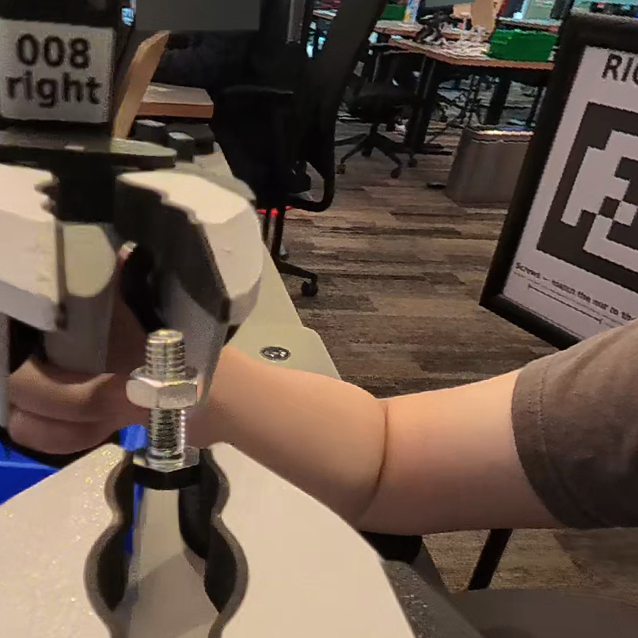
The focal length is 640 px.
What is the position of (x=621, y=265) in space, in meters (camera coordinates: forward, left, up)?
(0.792, -0.299, 0.034)

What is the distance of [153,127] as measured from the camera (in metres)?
1.64

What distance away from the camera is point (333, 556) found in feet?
0.31

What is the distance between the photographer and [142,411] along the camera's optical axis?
0.24m

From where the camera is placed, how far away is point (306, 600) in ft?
0.27

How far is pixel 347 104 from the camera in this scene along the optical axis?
196.64 inches

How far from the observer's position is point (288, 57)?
6.897 feet

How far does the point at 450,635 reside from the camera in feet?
0.27

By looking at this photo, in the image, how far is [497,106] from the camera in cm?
507.5

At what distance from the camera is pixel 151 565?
41.5cm
